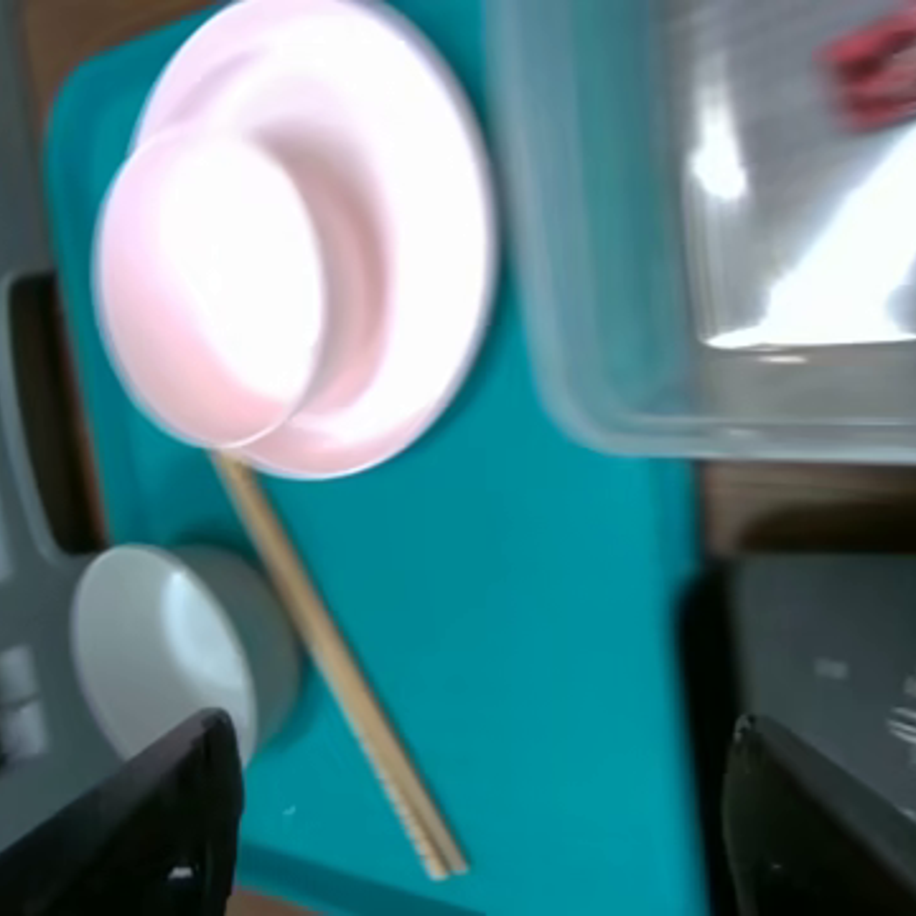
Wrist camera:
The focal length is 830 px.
The fingertips would come level with the chopstick after a forward move of 198 mm.
Relative to where the gripper currently aims, the chopstick lies 27 mm to the left and 232 mm down.
The white round dish seen at x=184, y=637 is located 369 mm from the end effector's fingertips.
